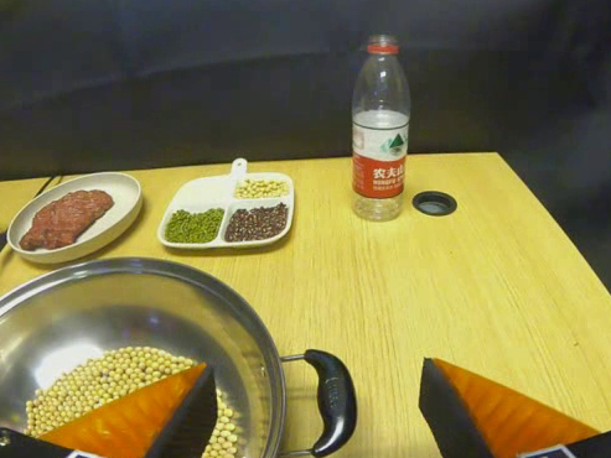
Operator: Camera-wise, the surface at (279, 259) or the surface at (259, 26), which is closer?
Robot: The surface at (279, 259)
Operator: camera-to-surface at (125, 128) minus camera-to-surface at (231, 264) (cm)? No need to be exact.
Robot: 17 centimetres
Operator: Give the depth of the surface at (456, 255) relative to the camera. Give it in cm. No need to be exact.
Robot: 38 centimetres
